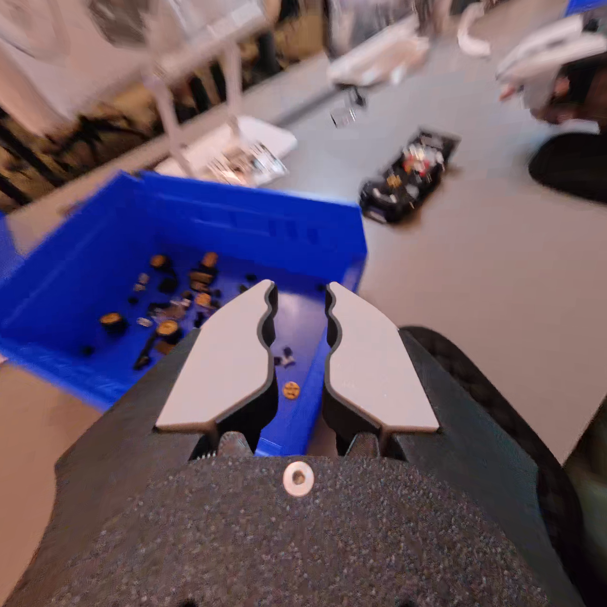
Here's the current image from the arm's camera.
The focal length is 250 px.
Question: Depth estimate for pixel (23, 332), please.
(a) 13.8 centimeters (b) 24.5 centimeters (c) 43.7 centimeters
Answer: (b) 24.5 centimeters

Question: Pick the nearer of pixel (436, 148) and pixel (244, 187).
(a) pixel (436, 148) (b) pixel (244, 187)
Answer: (b) pixel (244, 187)

Question: What's the straight distance from the glossy blue plastic bin at (197, 213) over to pixel (571, 43)?
(a) 16.7 centimeters (b) 27.7 centimeters (c) 45.8 centimeters
Answer: (c) 45.8 centimeters

